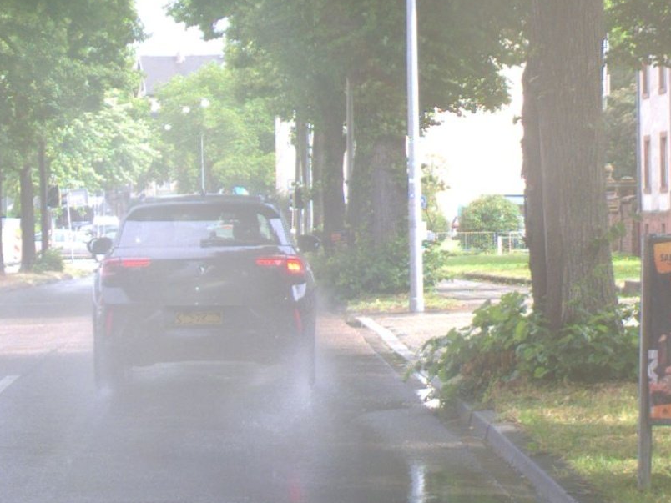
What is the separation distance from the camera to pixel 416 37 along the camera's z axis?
43356mm

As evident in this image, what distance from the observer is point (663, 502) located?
12.8 m

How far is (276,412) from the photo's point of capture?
852 inches

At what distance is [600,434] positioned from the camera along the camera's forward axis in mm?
16253

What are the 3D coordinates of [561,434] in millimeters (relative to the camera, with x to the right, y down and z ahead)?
(1285, 1031, 16307)

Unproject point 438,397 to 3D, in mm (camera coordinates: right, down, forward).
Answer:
(760, 1069, 21074)

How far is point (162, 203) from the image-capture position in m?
21.6

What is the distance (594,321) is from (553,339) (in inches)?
16.0

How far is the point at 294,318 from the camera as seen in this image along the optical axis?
71.1 feet

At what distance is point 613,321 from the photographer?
63.4 ft

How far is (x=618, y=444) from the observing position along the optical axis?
1566 centimetres

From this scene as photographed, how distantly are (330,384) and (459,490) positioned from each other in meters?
2.43

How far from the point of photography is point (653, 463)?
576 inches

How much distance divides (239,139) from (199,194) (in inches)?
20.8

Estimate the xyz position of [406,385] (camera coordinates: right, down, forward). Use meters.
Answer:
(0.53, 1.01, 21.69)
